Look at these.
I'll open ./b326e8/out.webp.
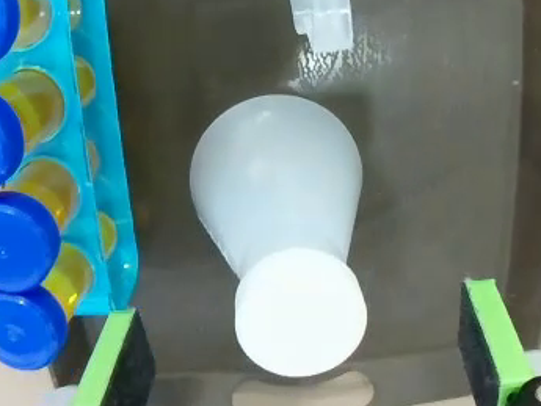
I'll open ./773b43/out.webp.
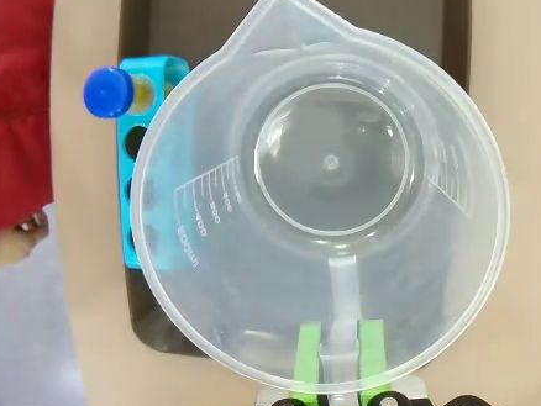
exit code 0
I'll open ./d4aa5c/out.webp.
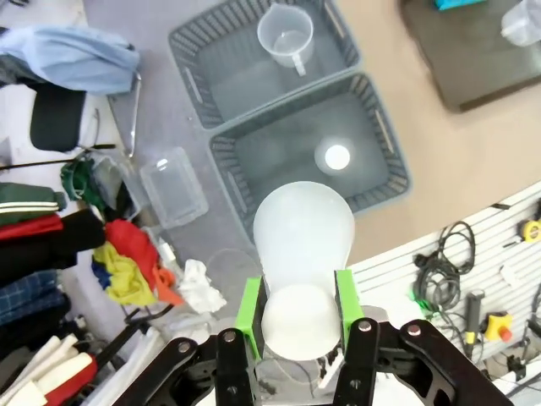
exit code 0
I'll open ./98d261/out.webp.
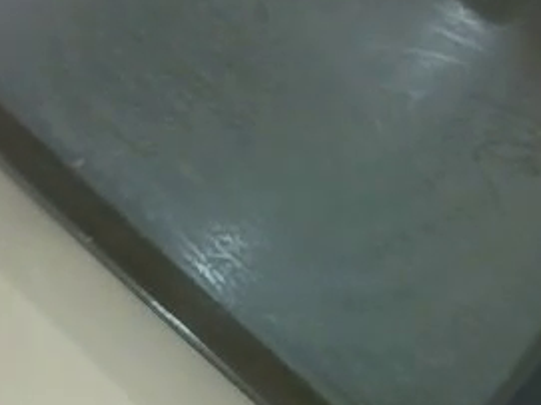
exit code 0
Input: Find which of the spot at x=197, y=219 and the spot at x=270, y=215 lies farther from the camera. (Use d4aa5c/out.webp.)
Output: The spot at x=197, y=219
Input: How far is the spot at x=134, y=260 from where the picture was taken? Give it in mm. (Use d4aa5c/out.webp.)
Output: 1499 millimeters
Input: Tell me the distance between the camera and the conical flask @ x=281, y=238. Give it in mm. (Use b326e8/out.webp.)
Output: 170 millimeters
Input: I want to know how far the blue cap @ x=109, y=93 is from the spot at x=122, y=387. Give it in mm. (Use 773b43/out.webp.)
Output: 344 millimeters
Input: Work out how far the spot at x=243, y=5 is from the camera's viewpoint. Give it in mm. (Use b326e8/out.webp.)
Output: 257 millimeters
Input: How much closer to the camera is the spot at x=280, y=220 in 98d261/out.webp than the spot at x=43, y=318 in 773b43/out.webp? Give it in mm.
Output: 1298 millimeters
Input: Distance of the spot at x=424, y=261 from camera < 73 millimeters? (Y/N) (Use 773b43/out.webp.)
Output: N
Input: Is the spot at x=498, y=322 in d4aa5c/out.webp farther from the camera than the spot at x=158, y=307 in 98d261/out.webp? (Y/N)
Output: Y
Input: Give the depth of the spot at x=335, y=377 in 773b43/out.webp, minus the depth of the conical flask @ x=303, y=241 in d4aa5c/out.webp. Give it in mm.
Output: -62 millimeters
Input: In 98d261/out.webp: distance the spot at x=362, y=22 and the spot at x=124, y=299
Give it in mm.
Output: 151 millimeters
